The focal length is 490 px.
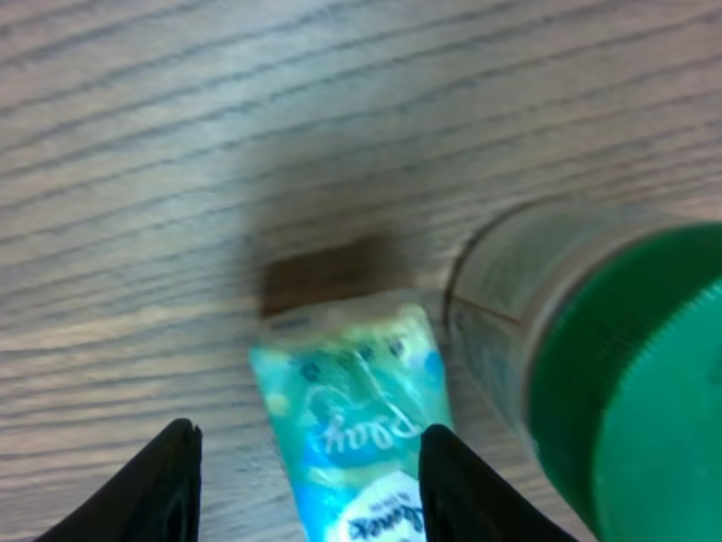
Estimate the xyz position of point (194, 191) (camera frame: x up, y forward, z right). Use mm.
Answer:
(24, 143, -50)

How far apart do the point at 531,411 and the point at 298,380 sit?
5.0 centimetres

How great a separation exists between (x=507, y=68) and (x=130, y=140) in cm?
11.3

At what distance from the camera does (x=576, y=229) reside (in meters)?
0.115

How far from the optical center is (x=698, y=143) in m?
0.157

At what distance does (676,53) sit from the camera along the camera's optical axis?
15.1cm

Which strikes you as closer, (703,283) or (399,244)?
(703,283)

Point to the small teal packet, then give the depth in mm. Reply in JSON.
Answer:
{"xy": [351, 407], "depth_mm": 113}

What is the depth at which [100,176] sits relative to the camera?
0.139m

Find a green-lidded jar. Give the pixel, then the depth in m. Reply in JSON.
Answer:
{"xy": [659, 362], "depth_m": 0.078}

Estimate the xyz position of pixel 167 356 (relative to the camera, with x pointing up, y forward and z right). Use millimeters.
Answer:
(-27, 153, -62)

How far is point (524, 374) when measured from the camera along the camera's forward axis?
103 millimetres

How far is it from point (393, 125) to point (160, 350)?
3.98 inches

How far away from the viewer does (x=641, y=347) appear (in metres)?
0.079

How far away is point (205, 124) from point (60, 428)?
4.36 inches

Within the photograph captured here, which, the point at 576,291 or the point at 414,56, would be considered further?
the point at 414,56

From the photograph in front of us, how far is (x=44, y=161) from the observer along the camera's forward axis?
0.136 metres

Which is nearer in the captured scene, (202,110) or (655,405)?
(655,405)

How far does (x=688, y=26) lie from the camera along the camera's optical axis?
0.490 ft
